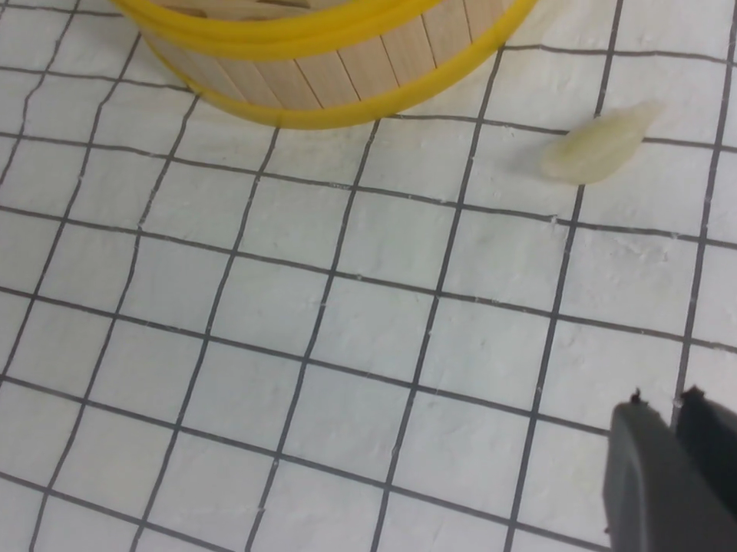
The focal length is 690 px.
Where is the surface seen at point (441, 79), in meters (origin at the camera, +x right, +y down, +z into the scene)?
(0.033, -0.090, 0.318)

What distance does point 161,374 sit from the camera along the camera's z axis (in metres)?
0.320

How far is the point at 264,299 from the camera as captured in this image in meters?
0.318

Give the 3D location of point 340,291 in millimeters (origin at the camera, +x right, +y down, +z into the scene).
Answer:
(-12, 7, 310)

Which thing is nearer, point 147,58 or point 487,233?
point 487,233

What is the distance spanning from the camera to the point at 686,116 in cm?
29.3

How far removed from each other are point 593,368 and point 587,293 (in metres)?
0.031

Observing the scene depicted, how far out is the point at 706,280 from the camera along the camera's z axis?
0.888 feet

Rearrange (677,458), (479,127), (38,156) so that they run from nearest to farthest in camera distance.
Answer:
(677,458) < (479,127) < (38,156)

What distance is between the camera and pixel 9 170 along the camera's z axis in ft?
1.245

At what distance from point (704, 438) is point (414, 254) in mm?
205

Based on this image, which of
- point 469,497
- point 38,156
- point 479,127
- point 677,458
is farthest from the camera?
point 38,156

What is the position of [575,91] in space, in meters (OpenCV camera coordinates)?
(0.092, -0.082, 0.310)

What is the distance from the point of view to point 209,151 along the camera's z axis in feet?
1.150

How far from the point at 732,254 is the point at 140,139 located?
282 millimetres

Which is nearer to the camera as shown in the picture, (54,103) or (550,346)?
(550,346)

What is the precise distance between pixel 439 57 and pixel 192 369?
6.99 inches

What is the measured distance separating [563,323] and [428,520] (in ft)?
0.311

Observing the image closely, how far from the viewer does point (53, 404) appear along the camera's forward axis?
1.085 ft

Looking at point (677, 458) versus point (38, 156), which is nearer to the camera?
point (677, 458)

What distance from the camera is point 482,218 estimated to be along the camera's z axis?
30.3 cm

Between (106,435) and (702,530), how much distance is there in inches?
11.26

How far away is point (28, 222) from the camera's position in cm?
36.7
